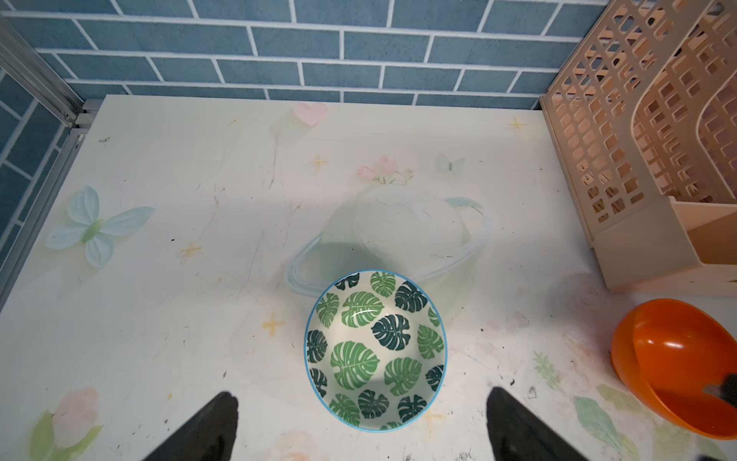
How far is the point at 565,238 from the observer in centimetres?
34.7

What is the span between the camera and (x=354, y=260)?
0.313 meters

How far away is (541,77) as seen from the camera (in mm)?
413

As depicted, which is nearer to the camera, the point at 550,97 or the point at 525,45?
the point at 525,45

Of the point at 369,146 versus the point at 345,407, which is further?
the point at 369,146

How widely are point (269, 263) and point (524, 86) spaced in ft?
1.560

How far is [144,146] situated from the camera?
359 mm

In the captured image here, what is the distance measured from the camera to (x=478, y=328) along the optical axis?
11.57 inches

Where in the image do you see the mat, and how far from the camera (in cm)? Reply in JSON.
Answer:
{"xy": [159, 279], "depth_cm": 28.9}

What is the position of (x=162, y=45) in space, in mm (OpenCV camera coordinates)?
(-280, -260, 363)

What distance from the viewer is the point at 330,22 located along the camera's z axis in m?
0.345

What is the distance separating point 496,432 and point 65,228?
45.8cm

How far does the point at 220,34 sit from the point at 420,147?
0.314 metres

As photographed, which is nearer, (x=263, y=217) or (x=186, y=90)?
(x=263, y=217)

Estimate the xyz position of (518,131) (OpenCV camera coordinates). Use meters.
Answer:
(0.257, -0.170, 0.423)

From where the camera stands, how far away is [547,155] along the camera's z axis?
406 mm

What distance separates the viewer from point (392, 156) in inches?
14.98

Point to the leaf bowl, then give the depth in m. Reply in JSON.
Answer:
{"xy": [374, 351], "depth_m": 0.262}

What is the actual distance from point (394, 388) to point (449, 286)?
0.418 feet
